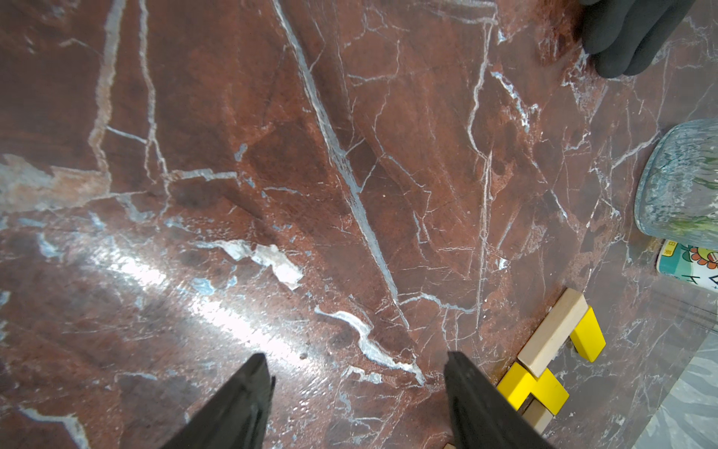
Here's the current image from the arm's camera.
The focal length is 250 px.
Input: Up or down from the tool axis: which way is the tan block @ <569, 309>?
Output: In gripper coordinates, pointing straight at the tan block @ <569, 309> requires the gripper to move down.
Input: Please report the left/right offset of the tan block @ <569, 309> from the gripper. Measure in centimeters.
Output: It's 21.6 cm right.
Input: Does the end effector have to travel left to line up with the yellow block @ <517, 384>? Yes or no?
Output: No.
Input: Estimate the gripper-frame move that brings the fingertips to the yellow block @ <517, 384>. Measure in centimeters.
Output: Move the gripper 15.9 cm right, 15.9 cm down and 9.3 cm forward.
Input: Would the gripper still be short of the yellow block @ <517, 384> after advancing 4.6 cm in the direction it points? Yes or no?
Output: Yes.
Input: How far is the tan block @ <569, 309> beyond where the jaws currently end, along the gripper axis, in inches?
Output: Close to 5.1 in.
